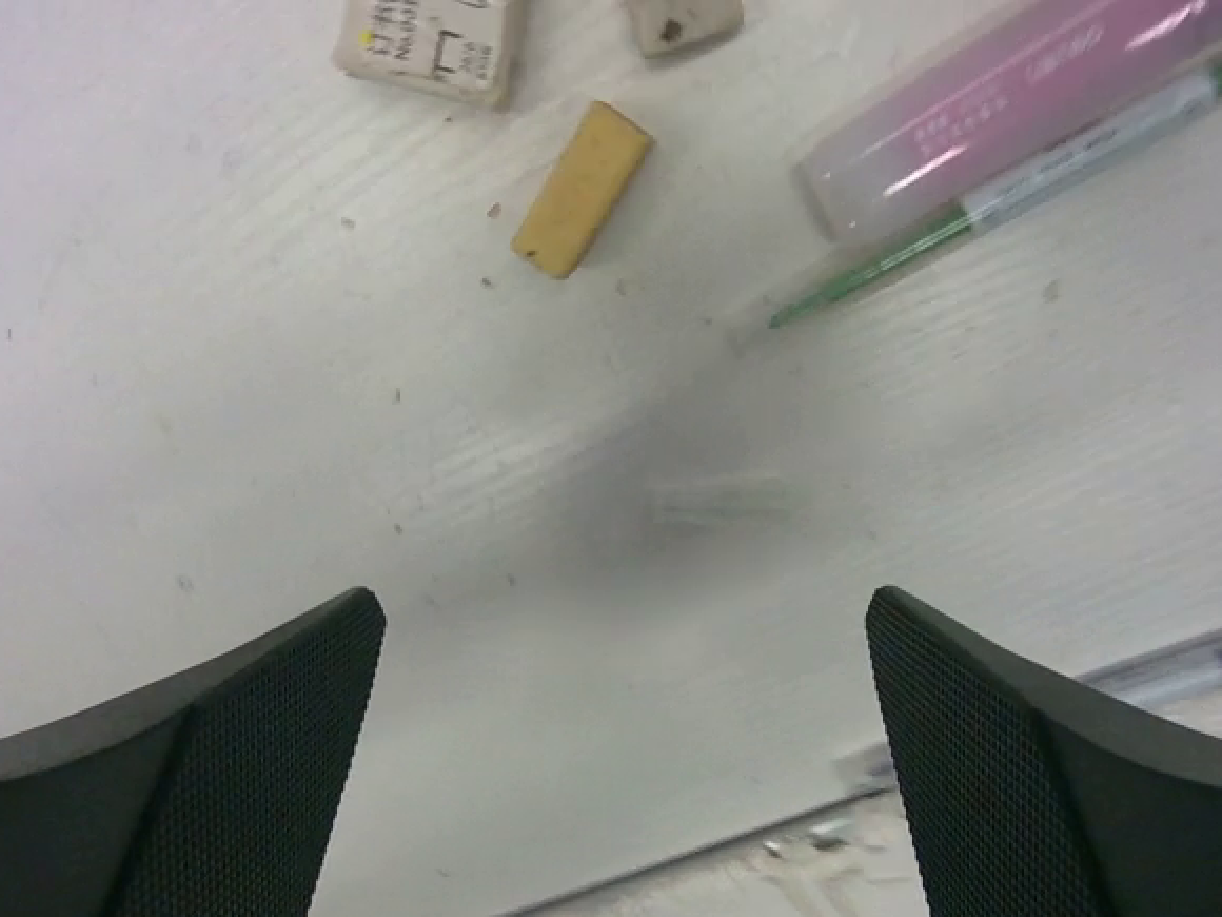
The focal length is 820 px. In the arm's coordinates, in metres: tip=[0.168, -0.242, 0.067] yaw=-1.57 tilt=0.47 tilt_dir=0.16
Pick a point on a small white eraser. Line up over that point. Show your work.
Small white eraser: pixel (445, 47)
Going straight down, the gripper lands at: (642, 517)
Gap right in the image ≈ -0.035 m
Gap up in the image ≈ 0.102 m
Image right, in the arm's axes = (cos(yaw), sin(yaw)) = (cos(-1.57), sin(-1.57)) = (0.001, -1.000)
Image up, in the arm's axes = (-sin(yaw), cos(yaw)) = (1.000, 0.001)
Move = gap right × image right + gap up × image up = -0.035 × (0.001, -1.000) + 0.102 × (1.000, 0.001) = (0.102, 0.035) m
New position = tip + move = (0.168, -0.242) + (0.102, 0.035) = (0.270, -0.207) m
Length of the move = √(0.102² + 0.035²) = 0.108 m
Already lined up (within 0.02 m)? 0.108 ≥ 0.02, so no
